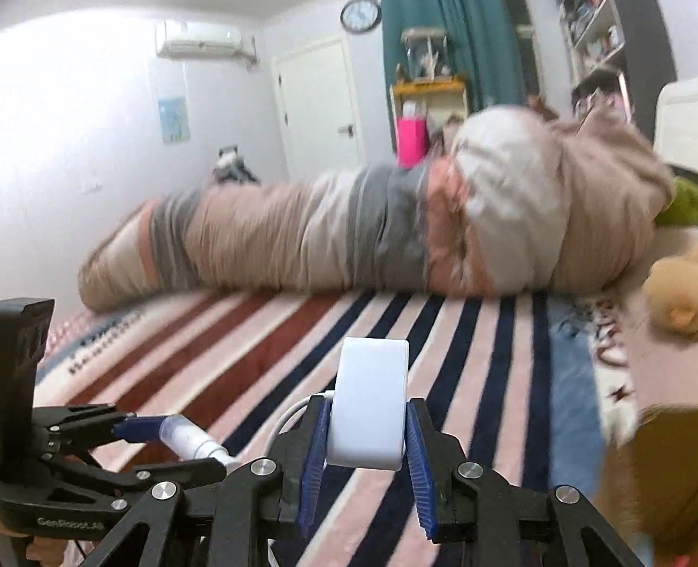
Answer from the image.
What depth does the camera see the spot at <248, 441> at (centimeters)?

About 35.1 cm from the camera.

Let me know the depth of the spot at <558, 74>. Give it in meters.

About 1.926 m from the camera.

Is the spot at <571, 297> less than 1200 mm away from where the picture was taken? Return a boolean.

True

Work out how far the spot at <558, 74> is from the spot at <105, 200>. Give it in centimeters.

Roughly 361.2 cm.

